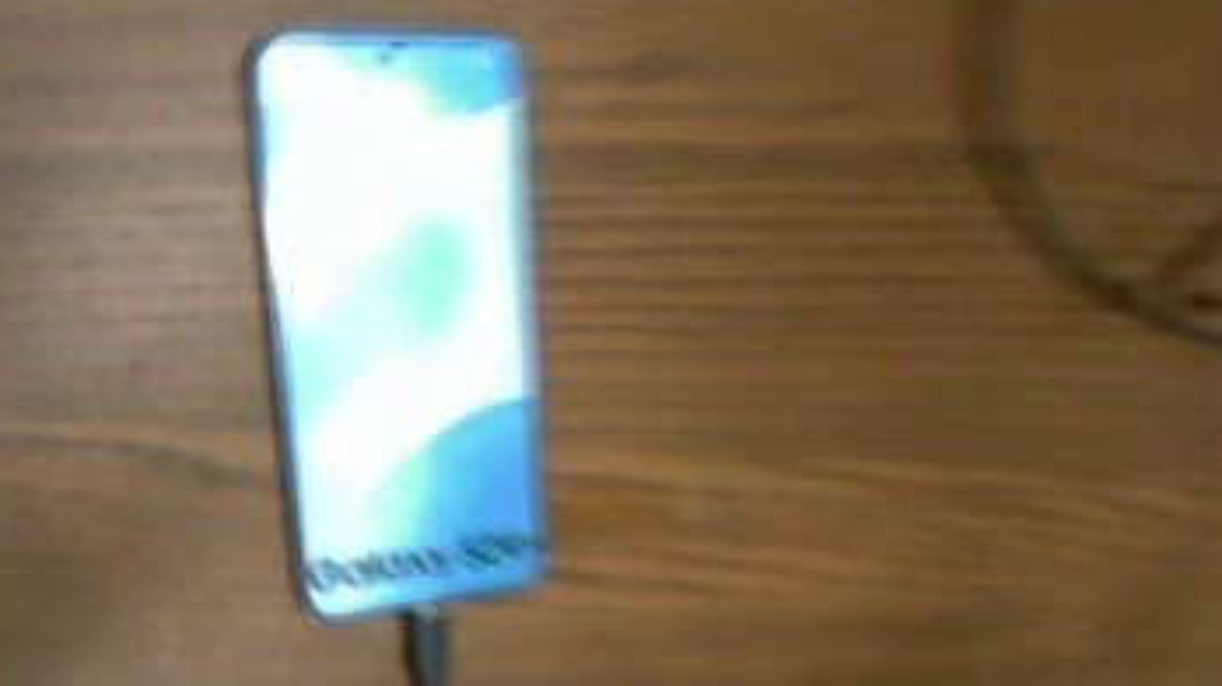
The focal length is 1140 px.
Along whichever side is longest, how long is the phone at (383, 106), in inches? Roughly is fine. 6
